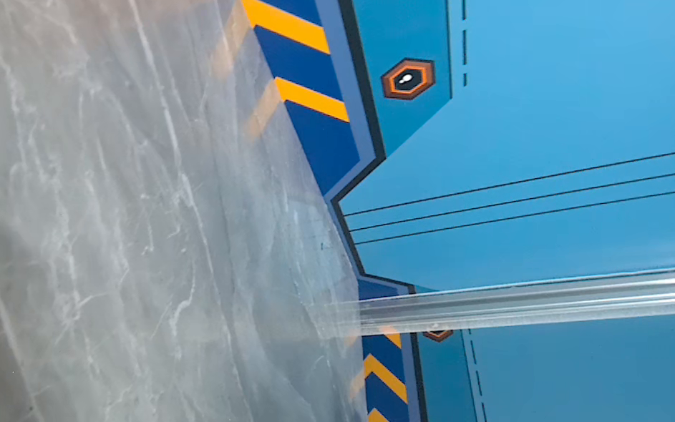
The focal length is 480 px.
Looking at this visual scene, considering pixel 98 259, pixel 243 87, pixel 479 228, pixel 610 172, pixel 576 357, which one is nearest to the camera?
pixel 98 259

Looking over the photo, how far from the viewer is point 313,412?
406 millimetres

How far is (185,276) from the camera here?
215 mm

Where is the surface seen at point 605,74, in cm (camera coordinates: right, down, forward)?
(21.3, -10.5, 50.2)

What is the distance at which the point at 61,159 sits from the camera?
139mm

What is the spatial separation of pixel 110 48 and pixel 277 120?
0.255 metres

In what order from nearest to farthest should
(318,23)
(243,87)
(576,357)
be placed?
(243,87)
(318,23)
(576,357)

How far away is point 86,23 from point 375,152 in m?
0.402

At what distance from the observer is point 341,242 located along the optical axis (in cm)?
69.3

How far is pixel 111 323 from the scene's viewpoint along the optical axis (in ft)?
0.497

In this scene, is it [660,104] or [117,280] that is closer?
[117,280]

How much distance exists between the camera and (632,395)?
2.479 ft

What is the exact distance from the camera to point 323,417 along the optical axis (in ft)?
1.438

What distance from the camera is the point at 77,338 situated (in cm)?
13.4

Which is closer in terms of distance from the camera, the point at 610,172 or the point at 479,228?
the point at 610,172

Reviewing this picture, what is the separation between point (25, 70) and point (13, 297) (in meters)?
0.065

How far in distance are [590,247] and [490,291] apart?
141 mm

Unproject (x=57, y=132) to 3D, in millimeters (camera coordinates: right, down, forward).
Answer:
(-89, -25, 139)

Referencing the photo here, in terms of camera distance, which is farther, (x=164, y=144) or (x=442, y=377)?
(x=442, y=377)

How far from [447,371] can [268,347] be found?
553 millimetres

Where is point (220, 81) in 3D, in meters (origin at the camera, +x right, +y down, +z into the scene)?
(-0.075, -0.078, 0.305)

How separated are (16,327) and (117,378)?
48 millimetres

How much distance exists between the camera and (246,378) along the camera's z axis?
10.57 inches
